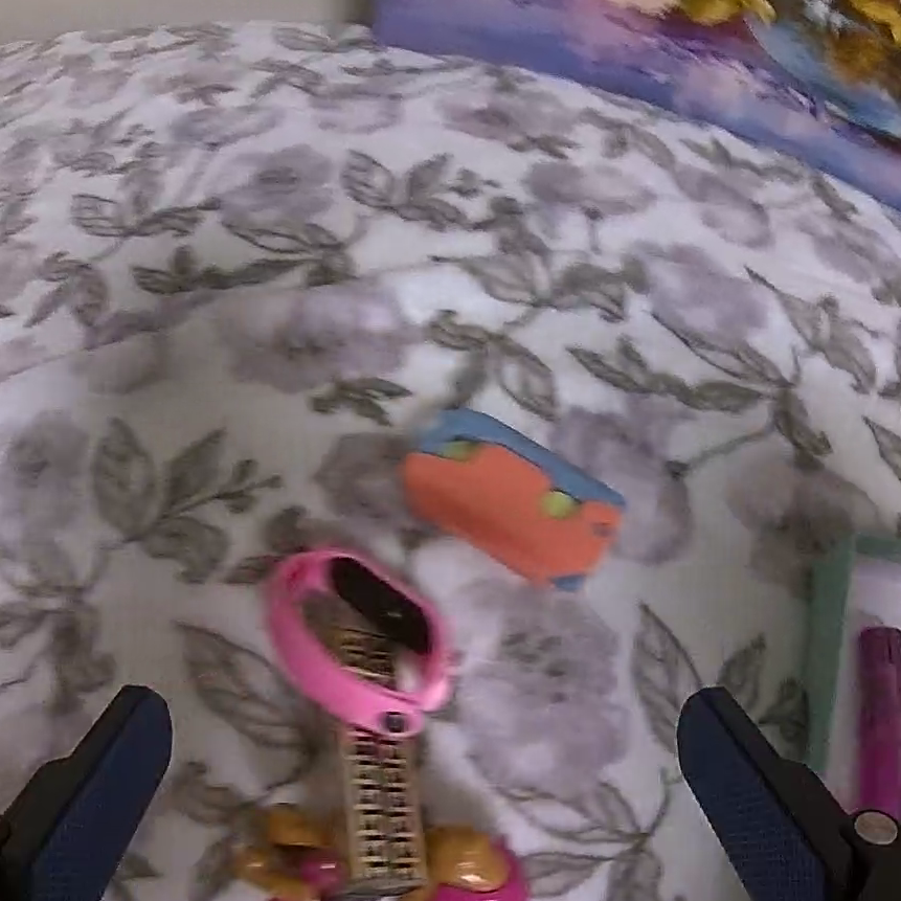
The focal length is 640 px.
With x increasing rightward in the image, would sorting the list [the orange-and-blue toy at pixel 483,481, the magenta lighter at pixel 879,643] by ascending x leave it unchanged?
yes

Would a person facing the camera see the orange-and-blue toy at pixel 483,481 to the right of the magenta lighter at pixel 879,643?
yes

